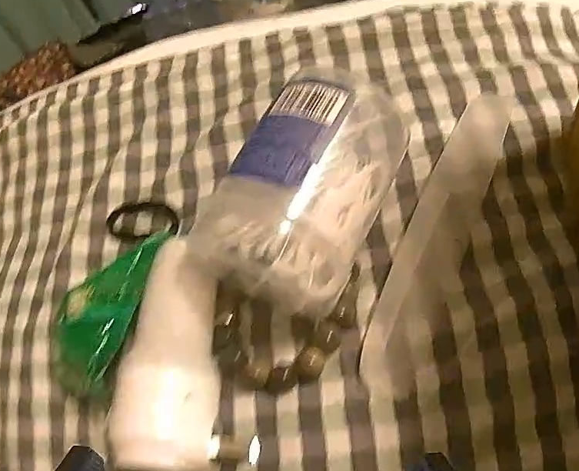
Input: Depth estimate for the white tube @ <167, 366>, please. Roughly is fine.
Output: 17 centimetres
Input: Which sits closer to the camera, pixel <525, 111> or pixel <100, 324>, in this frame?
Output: pixel <100, 324>
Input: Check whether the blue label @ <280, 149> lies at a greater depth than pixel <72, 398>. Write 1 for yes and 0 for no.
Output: 0
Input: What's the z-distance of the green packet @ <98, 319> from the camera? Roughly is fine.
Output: 19 centimetres
